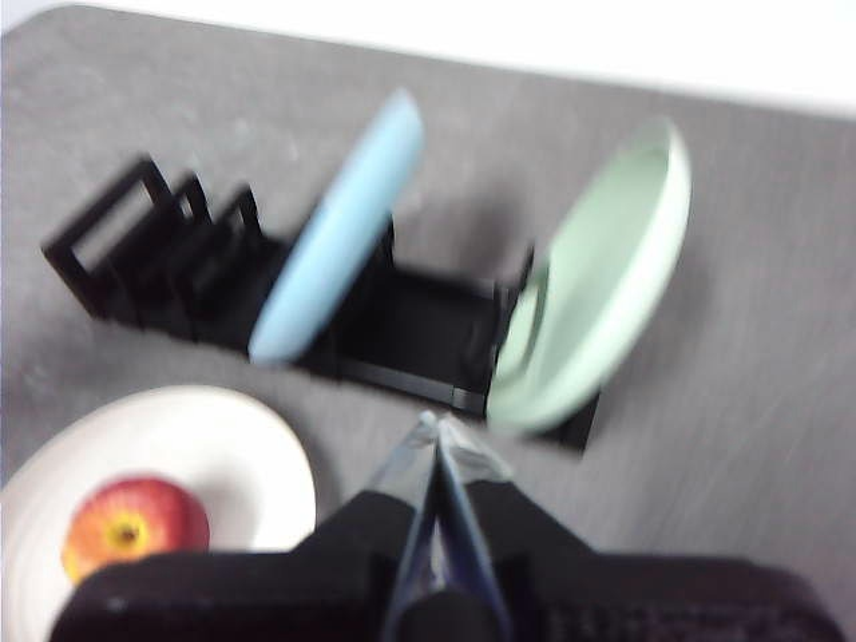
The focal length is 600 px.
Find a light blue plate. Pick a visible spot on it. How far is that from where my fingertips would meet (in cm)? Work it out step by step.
Where the fingertips would meet: pixel (438, 435), depth: about 13.4 cm
Light blue plate: pixel (337, 241), depth: about 31.0 cm
Ahead = object depth - fingertip depth = 31.0 - 13.4 = 17.6 cm
Right of the fingertips: about -5.2 cm
Down from the fingertips: about -6.6 cm
Straight-line distance = sqrt(ahead^2 + right^2 + down^2) = sqrt(17.6^2 + (-5.2)^2 + (-6.6)^2) = 19.5 cm
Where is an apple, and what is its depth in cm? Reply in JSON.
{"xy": [135, 518], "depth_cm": 31.7}
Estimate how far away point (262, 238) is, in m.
0.528
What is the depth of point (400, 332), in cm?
46.9
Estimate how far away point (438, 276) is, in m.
0.483
